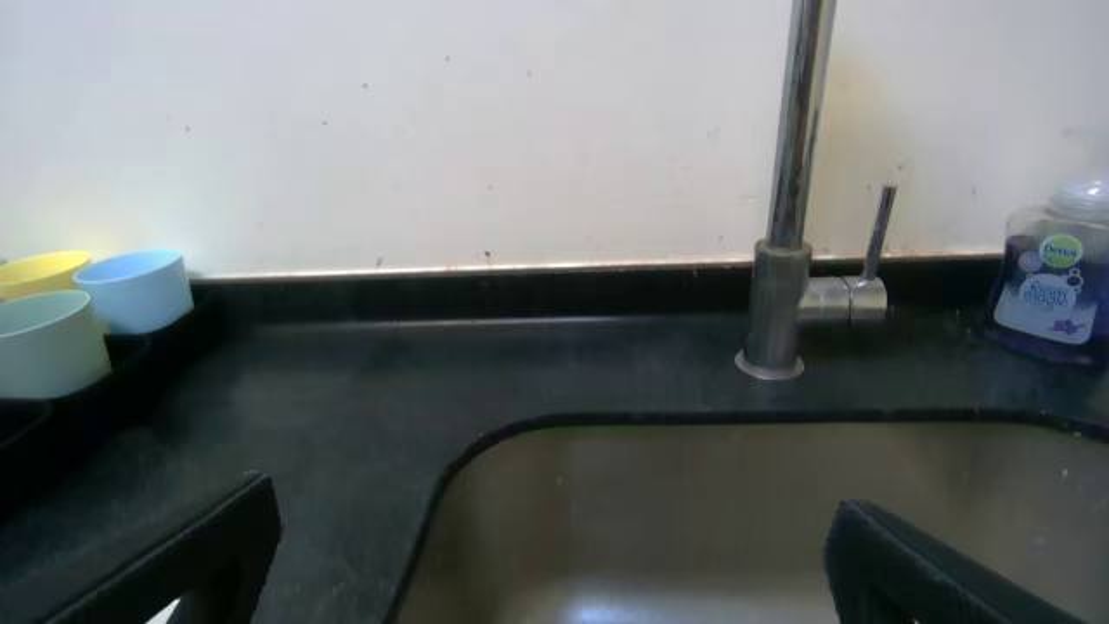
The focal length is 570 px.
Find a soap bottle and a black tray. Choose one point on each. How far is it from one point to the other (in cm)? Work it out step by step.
Soap bottle: at (1049, 295), depth: about 39.3 cm
Black tray: at (56, 432), depth: about 35.0 cm
Difference in the image plane: about 66.1 cm
Depth difference = 39.3 - 35.0 = 4.3 cm
Distance = sqrt(difference in the image plane^2 + depth difference^2) = sqrt(66.1^2 + 4.3^2) = 66.2 cm
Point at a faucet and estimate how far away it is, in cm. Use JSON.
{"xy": [794, 297], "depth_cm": 38.1}
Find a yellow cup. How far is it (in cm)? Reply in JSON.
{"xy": [40, 274], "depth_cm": 49.0}
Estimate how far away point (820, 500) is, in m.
0.346
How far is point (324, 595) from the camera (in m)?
0.266
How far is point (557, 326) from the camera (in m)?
0.493
